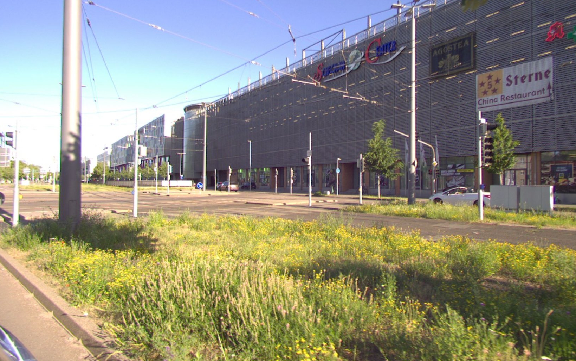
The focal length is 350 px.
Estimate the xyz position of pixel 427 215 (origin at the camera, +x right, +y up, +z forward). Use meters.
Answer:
(6.34, -1.53, 15.93)

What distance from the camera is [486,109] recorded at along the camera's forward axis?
36174 millimetres

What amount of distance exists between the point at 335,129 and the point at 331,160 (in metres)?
4.99

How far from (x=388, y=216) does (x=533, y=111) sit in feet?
84.2

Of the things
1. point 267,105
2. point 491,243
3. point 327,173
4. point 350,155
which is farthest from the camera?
point 267,105

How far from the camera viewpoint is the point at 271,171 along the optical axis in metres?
72.4

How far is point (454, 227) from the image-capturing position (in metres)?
13.0

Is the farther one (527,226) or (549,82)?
(549,82)

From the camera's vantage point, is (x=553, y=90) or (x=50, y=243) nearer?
(x=50, y=243)

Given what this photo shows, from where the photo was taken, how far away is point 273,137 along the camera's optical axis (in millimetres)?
71130

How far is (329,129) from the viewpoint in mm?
56954

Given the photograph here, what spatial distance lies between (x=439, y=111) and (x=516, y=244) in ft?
116

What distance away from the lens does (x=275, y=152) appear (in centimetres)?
7102

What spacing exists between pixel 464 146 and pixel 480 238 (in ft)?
105

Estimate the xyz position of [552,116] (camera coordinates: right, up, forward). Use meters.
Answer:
(23.97, 5.63, 31.41)

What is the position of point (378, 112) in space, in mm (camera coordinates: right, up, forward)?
(12589, 9116, 48487)

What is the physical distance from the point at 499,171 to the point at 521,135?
901 centimetres

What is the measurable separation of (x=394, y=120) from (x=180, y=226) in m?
40.2

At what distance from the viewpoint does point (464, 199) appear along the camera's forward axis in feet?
70.6

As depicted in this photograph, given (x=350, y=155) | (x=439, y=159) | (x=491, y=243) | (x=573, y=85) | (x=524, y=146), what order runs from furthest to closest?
(x=350, y=155)
(x=439, y=159)
(x=524, y=146)
(x=573, y=85)
(x=491, y=243)

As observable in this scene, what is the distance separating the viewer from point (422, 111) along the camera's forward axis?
140 ft

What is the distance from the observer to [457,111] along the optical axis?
1534 inches

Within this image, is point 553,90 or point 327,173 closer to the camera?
point 553,90
